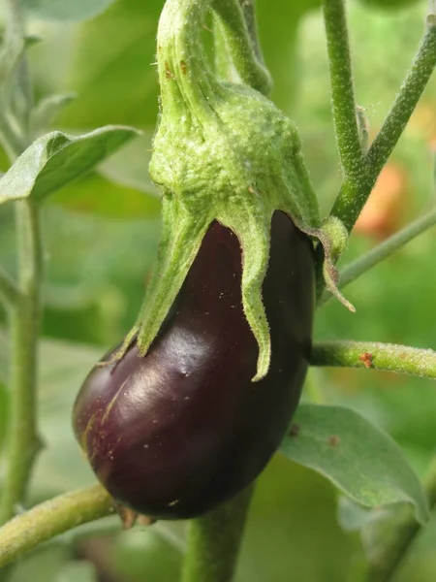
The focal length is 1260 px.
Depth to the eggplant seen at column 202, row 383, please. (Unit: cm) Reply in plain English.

Approximately 37.0 cm.

